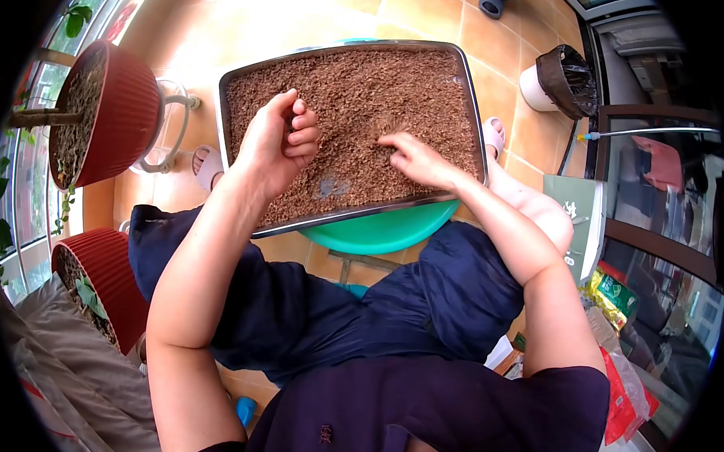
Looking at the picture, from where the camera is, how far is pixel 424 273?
0.467 m

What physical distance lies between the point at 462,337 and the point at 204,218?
0.437m

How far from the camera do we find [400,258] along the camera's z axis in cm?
77.4

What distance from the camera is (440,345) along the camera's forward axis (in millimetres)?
365

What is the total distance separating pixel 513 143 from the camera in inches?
29.86

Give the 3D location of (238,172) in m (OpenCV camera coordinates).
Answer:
(-0.119, -0.052, 0.211)

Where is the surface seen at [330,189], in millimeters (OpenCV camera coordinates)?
(-68, -79, 520)

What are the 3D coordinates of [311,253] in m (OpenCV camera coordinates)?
(-0.153, 0.084, 0.730)

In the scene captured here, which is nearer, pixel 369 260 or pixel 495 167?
pixel 495 167

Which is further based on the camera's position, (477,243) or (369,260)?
(369,260)

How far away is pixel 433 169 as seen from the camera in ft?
1.231

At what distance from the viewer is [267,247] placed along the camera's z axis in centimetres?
70.6

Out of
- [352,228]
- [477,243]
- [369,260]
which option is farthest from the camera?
[369,260]

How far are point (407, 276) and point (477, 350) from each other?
221 mm

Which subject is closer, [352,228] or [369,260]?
[352,228]

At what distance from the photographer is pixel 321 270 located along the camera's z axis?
0.730m

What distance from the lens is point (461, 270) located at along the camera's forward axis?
0.421 m

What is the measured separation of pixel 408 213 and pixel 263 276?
367 millimetres

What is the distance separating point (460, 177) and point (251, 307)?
36.7cm

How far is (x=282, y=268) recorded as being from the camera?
0.443m

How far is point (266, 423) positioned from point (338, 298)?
0.299 meters

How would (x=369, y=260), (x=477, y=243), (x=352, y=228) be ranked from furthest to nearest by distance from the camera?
(x=369, y=260)
(x=352, y=228)
(x=477, y=243)

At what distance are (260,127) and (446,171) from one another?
28.3cm
